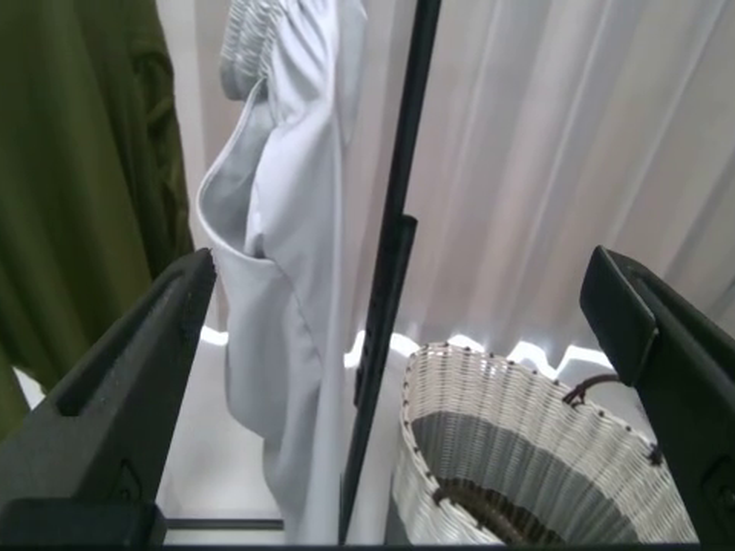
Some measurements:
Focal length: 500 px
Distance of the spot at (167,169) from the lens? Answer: Roughly 60.2 centimetres
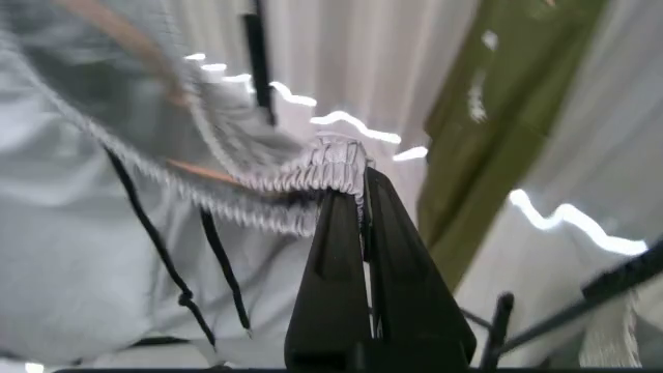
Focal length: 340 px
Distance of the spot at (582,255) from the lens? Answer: Roughly 120.1 centimetres
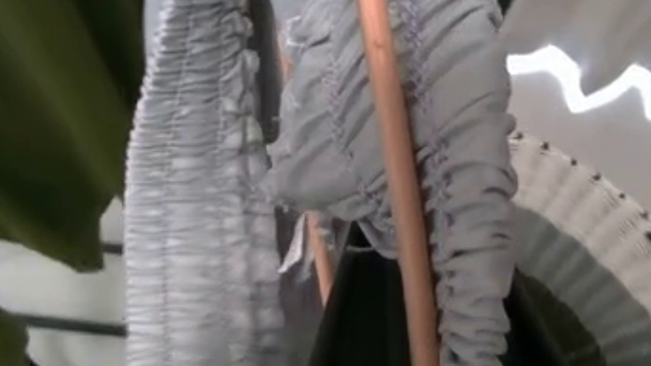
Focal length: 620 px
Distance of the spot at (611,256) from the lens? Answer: Roughly 84.2 centimetres
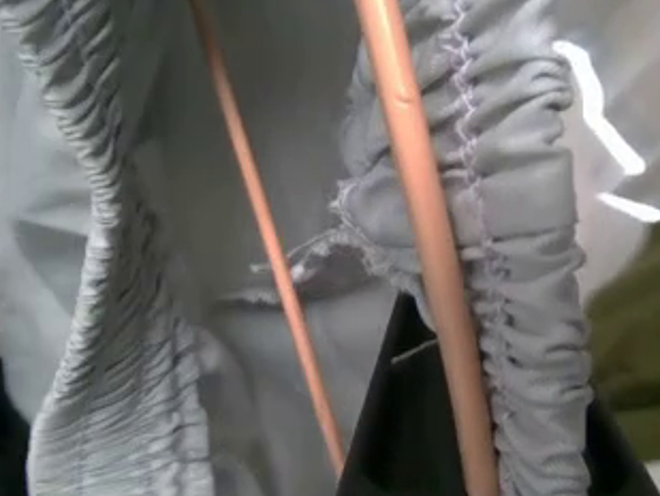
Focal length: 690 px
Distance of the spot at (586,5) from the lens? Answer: Roughly 141.7 centimetres
